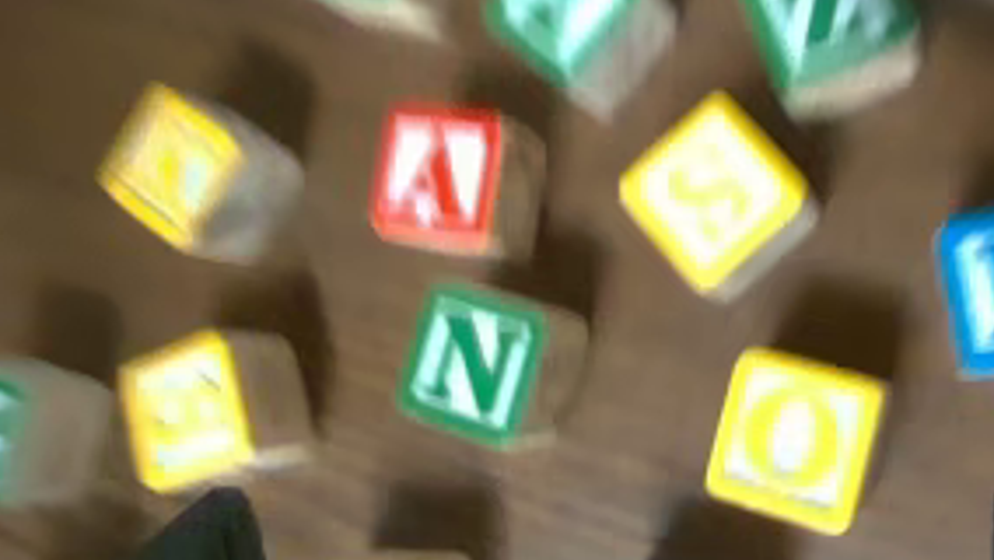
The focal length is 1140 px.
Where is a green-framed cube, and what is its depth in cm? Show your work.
Location: (498, 348)
Opposite edges: (415, 342), (568, 393)
Span in the image = sqrt((568 - 415)^2 + (393 - 342)^2) = 161 px
Real span: about 3.6 cm
Depth = focal length * real span / span in the image = 1140 * 3.6 / 161 = 25.5 cm
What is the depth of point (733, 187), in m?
0.239
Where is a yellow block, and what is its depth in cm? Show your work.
Location: (789, 470)
Opposite edges: (775, 516), (814, 367)
Span in the image = sqrt((814 - 775)^2 + (516 - 367)^2) = 154 px
Real span: about 3.0 cm
Depth = focal length * real span / span in the image = 1140 * 3.0 / 154 = 22.2 cm
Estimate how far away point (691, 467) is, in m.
0.260
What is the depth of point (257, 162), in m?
0.288
